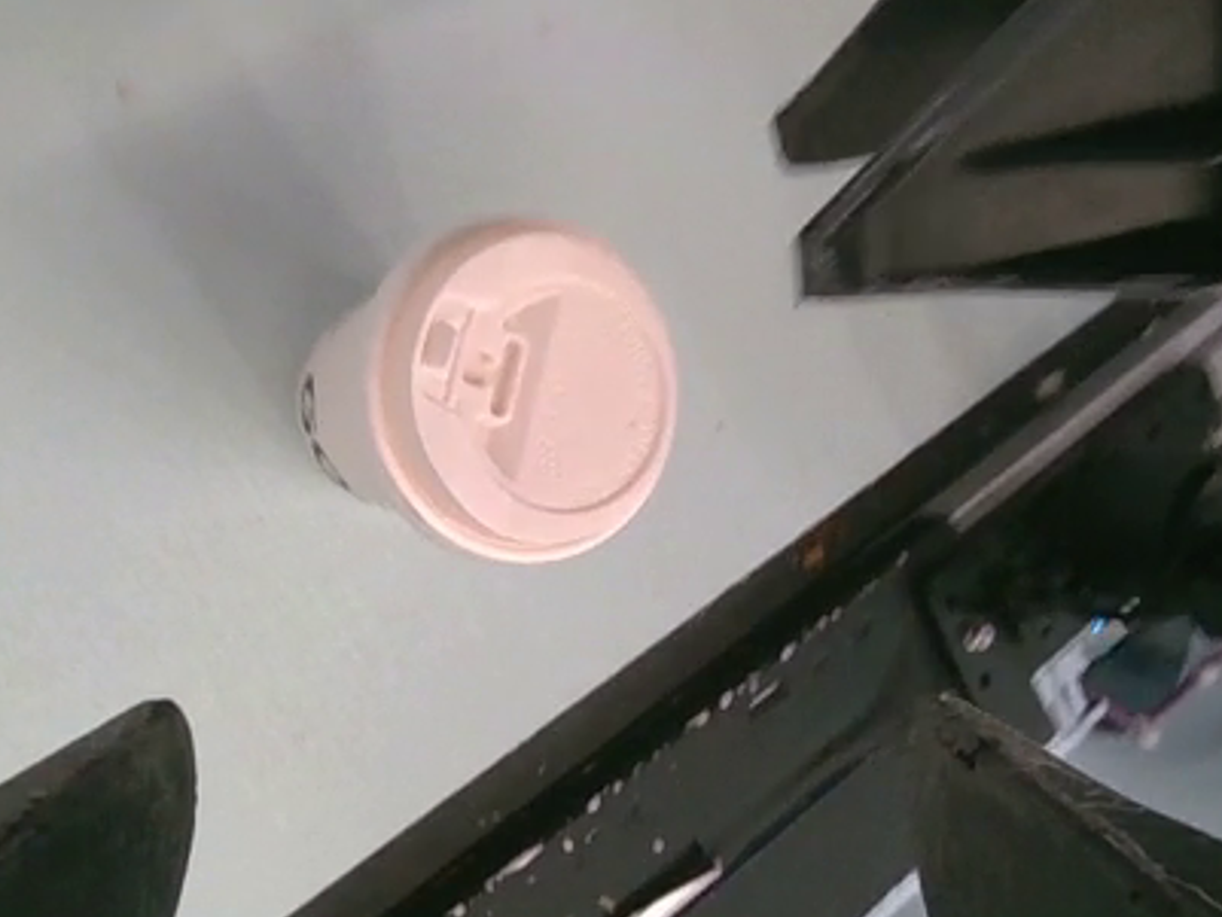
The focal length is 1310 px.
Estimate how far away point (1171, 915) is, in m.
0.086
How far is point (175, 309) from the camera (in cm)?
40.4
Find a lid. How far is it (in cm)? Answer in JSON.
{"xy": [522, 376], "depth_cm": 33.0}
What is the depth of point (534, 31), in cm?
45.3
